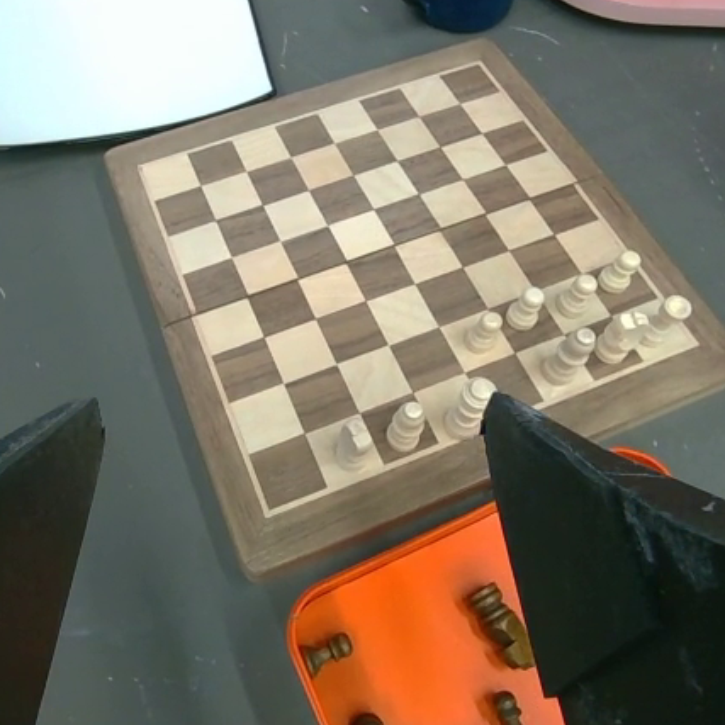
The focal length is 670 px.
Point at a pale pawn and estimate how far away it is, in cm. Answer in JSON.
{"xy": [561, 365], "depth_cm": 33.9}
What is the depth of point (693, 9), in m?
0.480
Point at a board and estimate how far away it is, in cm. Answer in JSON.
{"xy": [323, 233], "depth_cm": 39.8}
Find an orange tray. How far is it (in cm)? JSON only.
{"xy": [421, 668], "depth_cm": 30.6}
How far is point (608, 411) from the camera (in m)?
0.341
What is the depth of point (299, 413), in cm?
34.5
